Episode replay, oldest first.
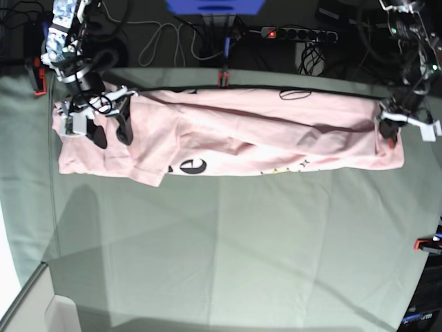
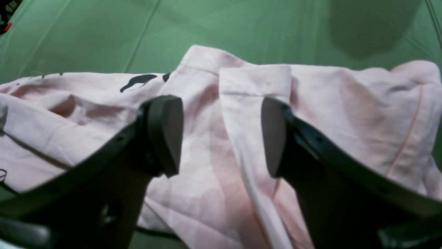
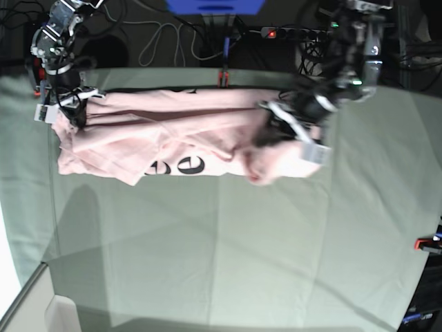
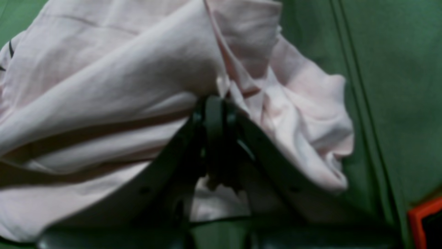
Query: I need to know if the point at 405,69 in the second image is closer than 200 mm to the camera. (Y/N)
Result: Y.
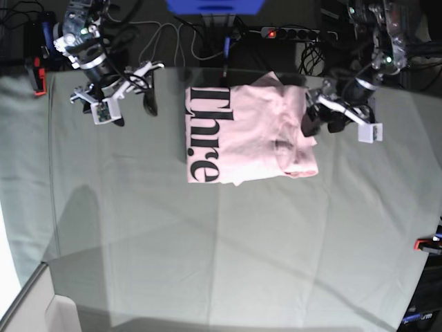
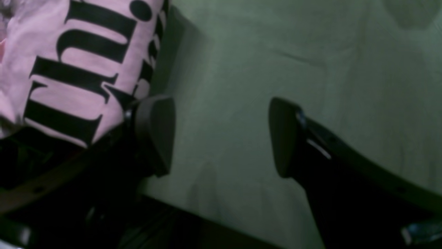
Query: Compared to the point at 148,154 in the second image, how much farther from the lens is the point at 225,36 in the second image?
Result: 165 mm.
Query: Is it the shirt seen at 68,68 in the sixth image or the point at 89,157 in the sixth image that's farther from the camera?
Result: The shirt seen at 68,68 in the sixth image.
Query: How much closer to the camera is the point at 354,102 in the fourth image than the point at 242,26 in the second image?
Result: 139 mm.
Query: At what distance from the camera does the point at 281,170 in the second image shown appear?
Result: 89 mm.
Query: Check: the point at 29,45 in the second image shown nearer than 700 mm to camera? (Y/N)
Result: Y.
